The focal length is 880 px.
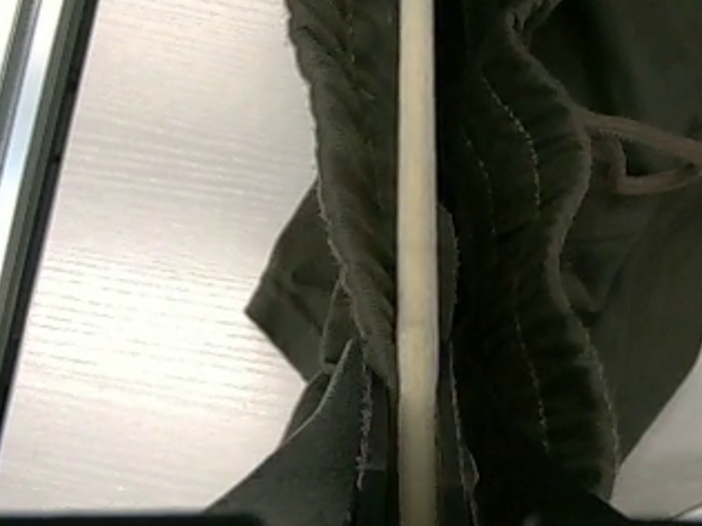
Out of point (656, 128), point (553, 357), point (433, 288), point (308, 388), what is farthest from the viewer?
point (308, 388)

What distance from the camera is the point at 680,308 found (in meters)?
0.358

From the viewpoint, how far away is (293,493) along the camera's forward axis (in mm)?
85

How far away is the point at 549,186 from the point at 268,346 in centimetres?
24.3

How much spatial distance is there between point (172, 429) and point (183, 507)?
0.111 ft

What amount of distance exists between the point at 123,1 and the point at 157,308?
0.450 ft

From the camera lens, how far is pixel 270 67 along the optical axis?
395mm

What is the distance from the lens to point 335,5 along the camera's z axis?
15.2 cm

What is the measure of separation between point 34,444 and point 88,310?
61mm

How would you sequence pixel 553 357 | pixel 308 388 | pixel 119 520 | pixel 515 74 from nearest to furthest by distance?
pixel 119 520
pixel 553 357
pixel 515 74
pixel 308 388

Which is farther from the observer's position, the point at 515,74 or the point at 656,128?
the point at 656,128

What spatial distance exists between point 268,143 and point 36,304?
12.2 centimetres

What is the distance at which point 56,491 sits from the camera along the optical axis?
385 millimetres

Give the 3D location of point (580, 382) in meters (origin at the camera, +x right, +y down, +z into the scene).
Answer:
(0.040, 0.021, 0.149)

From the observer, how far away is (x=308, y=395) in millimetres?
378

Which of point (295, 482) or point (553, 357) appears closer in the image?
point (295, 482)

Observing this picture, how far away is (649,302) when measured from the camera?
0.350m

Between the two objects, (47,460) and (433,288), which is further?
(47,460)

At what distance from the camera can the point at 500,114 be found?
0.175 m

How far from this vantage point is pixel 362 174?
13.7 cm

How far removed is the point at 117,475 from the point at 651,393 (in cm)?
23.2

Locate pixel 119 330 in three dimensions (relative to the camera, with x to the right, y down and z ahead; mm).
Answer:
(-100, 29, 388)

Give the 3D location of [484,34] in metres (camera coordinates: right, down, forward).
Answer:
(0.029, -0.049, 0.185)
